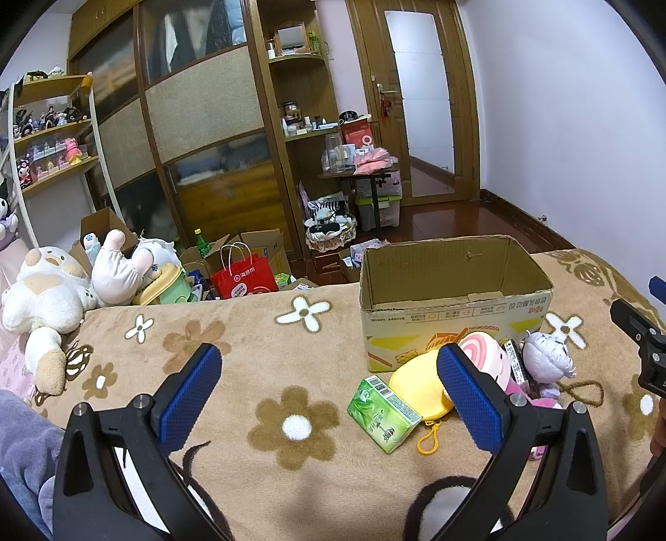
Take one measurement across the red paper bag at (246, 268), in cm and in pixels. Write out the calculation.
Physical span ≈ 21.8 cm
Opposite edges: (215, 273), (269, 265)
Span in the image = √((269 - 215)² + (273 - 265)²) = 55 px
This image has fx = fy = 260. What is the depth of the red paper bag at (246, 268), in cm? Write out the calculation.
Distance = focal length · physical span / span in the image = 260 · 21.8 / 55 = 103.1 cm
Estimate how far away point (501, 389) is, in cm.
6.6
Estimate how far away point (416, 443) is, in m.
0.222
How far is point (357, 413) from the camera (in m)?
0.249
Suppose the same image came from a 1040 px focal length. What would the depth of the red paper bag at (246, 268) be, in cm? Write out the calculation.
Distance = focal length · physical span / span in the image = 1040 · 21.8 / 55 = 412.2 cm
